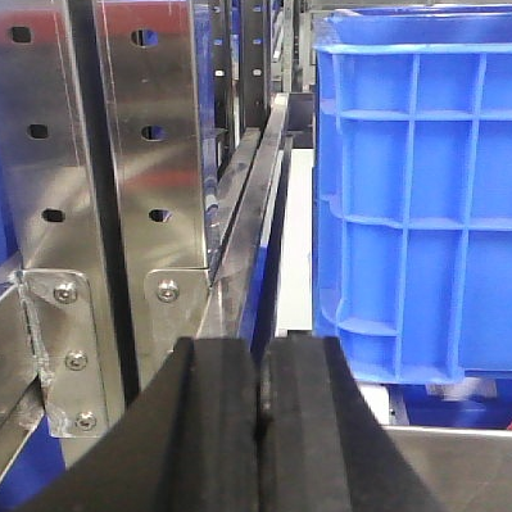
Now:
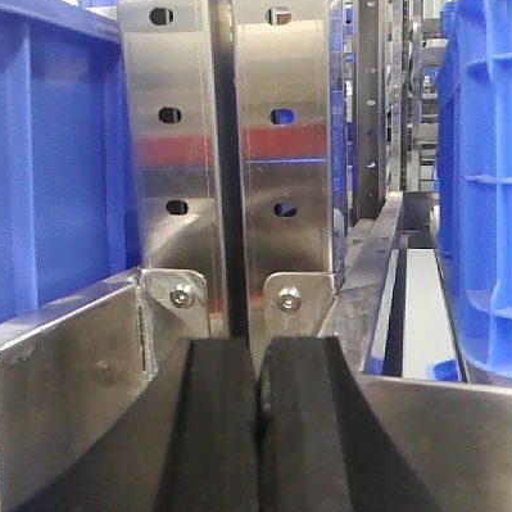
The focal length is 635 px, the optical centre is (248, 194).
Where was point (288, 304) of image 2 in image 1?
[167, 295]
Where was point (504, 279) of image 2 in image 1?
[347, 297]
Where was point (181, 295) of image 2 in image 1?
[64, 293]
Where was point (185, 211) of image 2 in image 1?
[61, 218]
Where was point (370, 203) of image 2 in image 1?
[257, 112]
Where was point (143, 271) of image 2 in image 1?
[23, 271]
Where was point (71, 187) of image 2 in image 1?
out of view
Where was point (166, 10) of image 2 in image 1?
[24, 31]
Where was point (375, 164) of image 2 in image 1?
[260, 70]
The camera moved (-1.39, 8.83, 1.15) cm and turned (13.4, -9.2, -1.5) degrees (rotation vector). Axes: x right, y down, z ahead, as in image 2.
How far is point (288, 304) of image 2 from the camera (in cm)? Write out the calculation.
Match in image 1: (167, 295)
Lens distortion: small
With the camera's turn undone = (167, 295) rotated by (-13.4, 9.2, 1.5) degrees = (263, 454)
Shift in y = 454 - 304 = 150 px
Pixels from centre = 454 - 194 = 260 px
Depth = (focal length · move down - pixels from centre · move ahead) / shift = (635 · 8.83 - 260 · 1.15) / 150 = (5607.05 - 299) / 150 = 5308.05 / 150 = 35.4 cm
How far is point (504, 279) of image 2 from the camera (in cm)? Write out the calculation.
Match in image 1: (347, 297)
Lens distortion: small
With the camera's turn undone = (347, 297) rotated by (-13.4, 9.2, 1.5) degrees = (462, 471)
Shift in y = 471 - 279 = 192 px
Pixels from centre = 471 - 194 = 277 px
Depth = (focal length · move down - pixels from centre · move ahead) / shift = (635 · 8.83 - 277 · 1.15) / 192 = (5607.05 - 318.55) / 192 = 5288.5 / 192 = 27.5 cm
